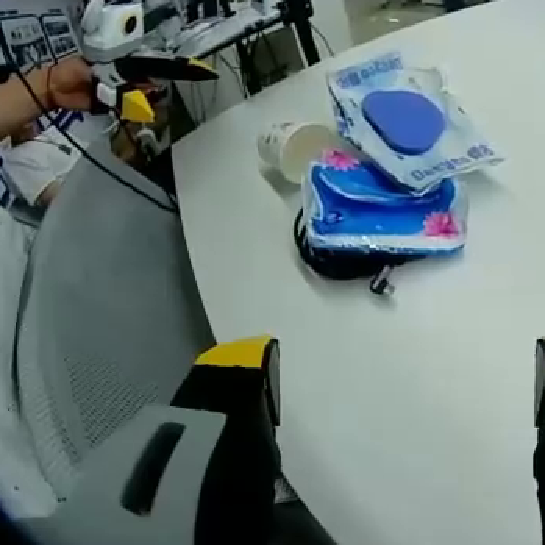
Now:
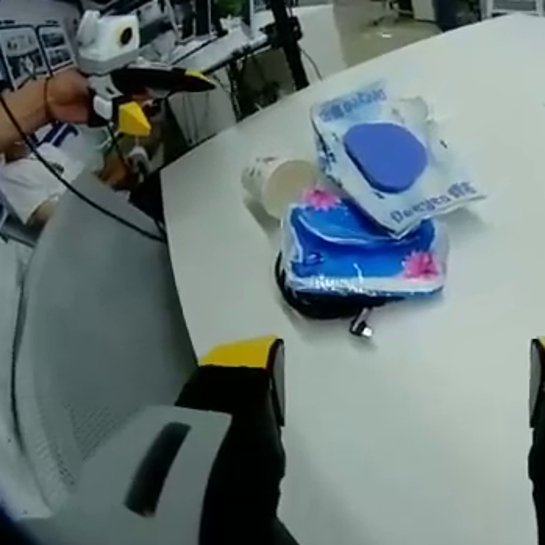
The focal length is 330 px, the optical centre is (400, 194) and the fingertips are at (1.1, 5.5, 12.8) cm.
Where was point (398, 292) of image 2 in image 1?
[420, 250]
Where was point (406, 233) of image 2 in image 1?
[427, 191]
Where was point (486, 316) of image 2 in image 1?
[506, 275]
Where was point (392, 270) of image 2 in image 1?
[413, 229]
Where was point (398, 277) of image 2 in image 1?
[419, 235]
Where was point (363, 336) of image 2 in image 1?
[383, 294]
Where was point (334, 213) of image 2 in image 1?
[354, 173]
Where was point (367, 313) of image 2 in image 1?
[388, 271]
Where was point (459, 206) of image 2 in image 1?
[477, 167]
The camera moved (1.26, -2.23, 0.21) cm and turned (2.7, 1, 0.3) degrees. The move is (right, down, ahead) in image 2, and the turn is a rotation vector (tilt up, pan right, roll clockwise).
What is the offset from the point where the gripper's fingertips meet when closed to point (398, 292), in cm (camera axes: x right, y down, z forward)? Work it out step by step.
Same point in image 1: (420, 250)
Lens distortion: too large to triangulate
Estimated depth ≈ 25.8 cm
Right of the camera ≈ -0.1 cm
Down from the camera ≈ 8.0 cm
Offset = (right, down, depth) - fingertips = (-0.1, 8.0, 25.8) - (1.1, 5.5, 12.8) = (-1.2, 2.5, 13.0) cm
If I closed now, would that point be between the fingertips? no
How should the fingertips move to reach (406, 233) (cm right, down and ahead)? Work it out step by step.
Same point in image 1: (427, 191)
Lens distortion: small
With the camera's turn undone = (427, 191) rotated by (-2.7, -1, -0.3) degrees = (421, 206)
Shift in y = 206 - 233 = -27 px
Pixels from centre = 206 - 194 = 12 px
Depth = (focal length * move down - pixels from centre * move ahead) / shift = (330 * (-2.23) - 12 * 0.21) / (-27) = (-735.9 - 2.52) / (-27) = -738.42 / (-27) = 27.3 cm
Right of the camera = (x - centre x) * depth / focal length = (406 - 400) * 27.3 / 330 = 0.5 cm
Down from the camera = (y - centre y) * depth / focal length = (233 - 194) * 27.3 / 330 = 3.2 cm
Offset = (right, down, depth) - fingertips = (0.5, 3.2, 27.3) - (1.1, 5.5, 12.8) = (-0.6, -2.3, 14.5) cm
If I closed now, would that point be between the fingertips? no
